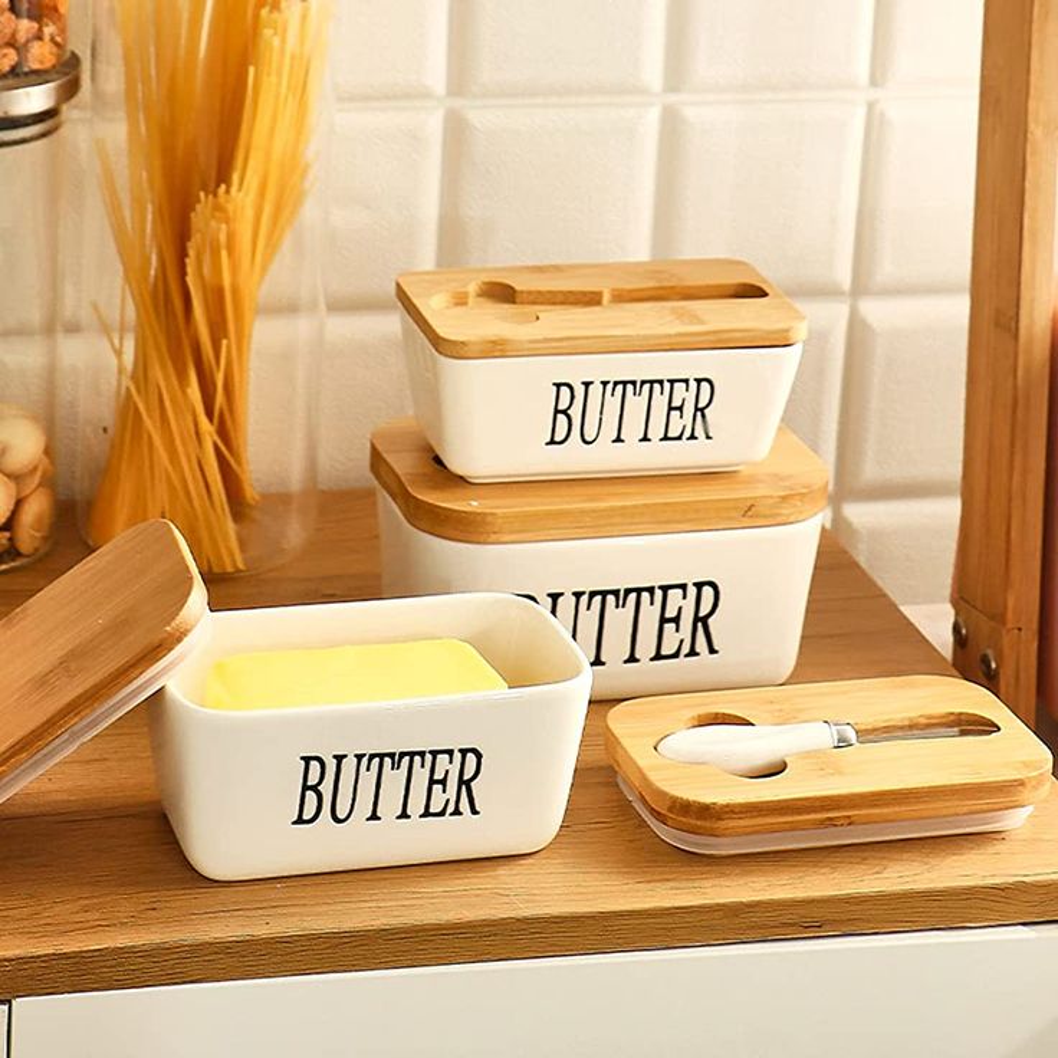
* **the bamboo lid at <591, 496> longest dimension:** 16.2 cm
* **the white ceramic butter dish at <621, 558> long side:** 15.7 cm
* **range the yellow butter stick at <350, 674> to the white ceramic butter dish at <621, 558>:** 13.1 cm
